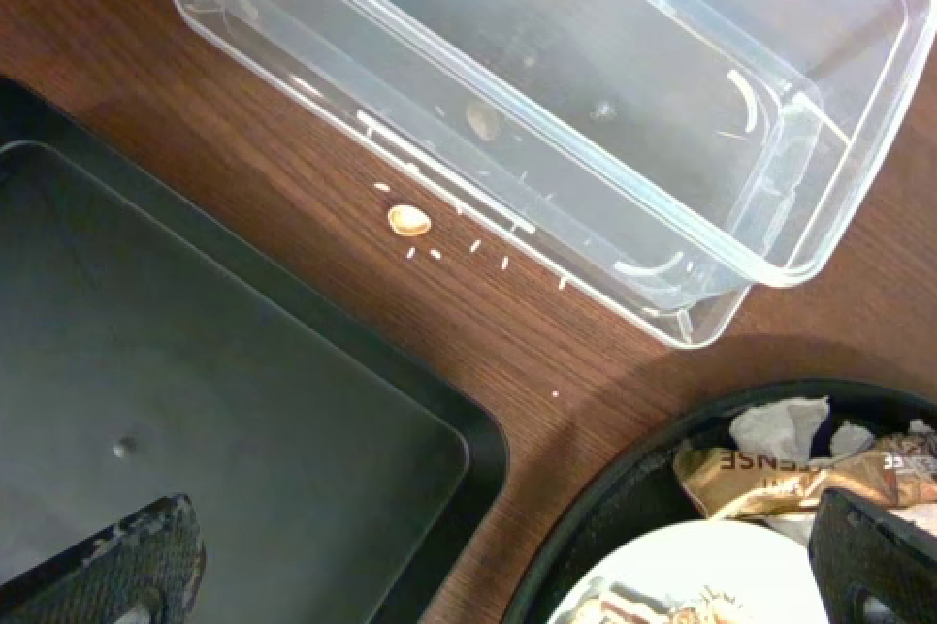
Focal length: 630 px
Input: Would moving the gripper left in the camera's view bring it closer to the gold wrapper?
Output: no
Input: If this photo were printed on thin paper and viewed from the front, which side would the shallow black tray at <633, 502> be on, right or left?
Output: right
